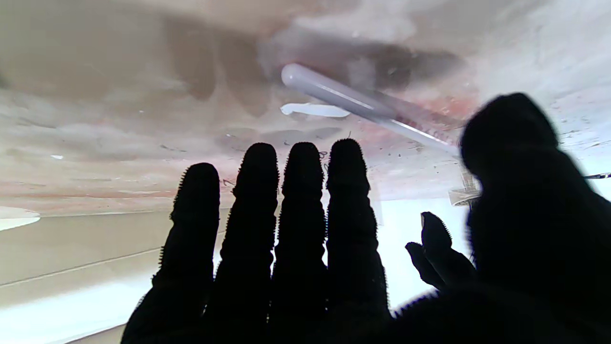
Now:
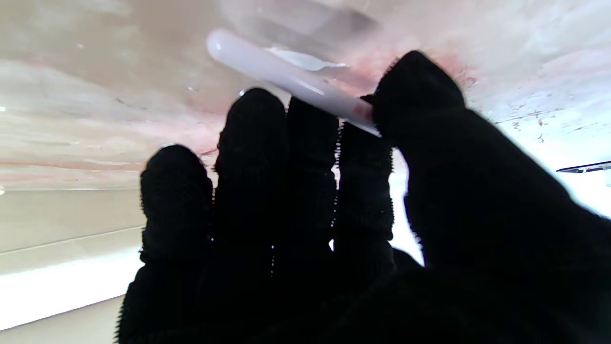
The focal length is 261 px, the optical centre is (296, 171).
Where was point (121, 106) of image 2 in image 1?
[164, 150]
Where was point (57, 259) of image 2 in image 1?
[90, 282]
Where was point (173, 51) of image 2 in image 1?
[220, 111]
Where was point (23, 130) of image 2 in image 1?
[72, 171]
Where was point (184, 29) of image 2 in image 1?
[232, 96]
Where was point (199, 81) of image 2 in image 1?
[237, 130]
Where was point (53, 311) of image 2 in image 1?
[87, 332]
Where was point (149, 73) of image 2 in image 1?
[195, 126]
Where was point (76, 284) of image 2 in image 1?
[107, 305]
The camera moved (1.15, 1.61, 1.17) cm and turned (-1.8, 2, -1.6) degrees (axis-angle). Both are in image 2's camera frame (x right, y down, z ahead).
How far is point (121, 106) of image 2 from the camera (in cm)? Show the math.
Same point in image 1: (164, 150)
Lens distortion: small
Corrected for the turn = (164, 150) rotated by (1.8, -2, 1.6) degrees = (153, 137)
Disparity in x = 153 - 121 = 32 px
Pixels from centre = 153 - 296 = -143 px
Depth = (focal length * move right - pixels from centre * move ahead) / disparity = (261 * 1.15 - (-143) * 1.17) / 32 = (300.15 - (-167.31)) / 32 = 467.46 / 32 = 14.6 cm
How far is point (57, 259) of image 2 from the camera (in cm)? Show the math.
Same point in image 1: (90, 282)
Lens distortion: small
Corrected for the turn = (90, 282) rotated by (1.8, -2, 1.6) degrees = (75, 270)
Disparity in x = 75 - 57 = 18 px
Pixels from centre = 75 - 296 = -221 px
Depth = (focal length * move right - pixels from centre * move ahead) / disparity = (261 * 1.15 - (-221) * 1.17) / 18 = (300.15 - (-258.57)) / 18 = 558.72 / 18 = 31.0 cm
